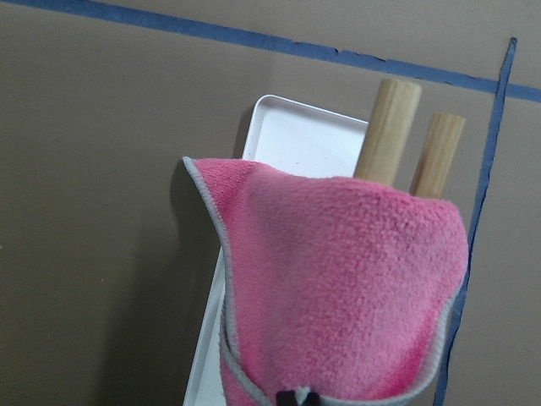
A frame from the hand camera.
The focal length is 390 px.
Along the camera's viewing axis, the surface at <266, 353> is 165 millimetres out.
Of the surface at <297, 222> and the surface at <19, 79>, the one sitting further away is the surface at <19, 79>.
In this image, the depth of the surface at <144, 263> is roughly 272 millimetres.
The surface at <439, 247> has a depth from the camera of 146 millimetres.
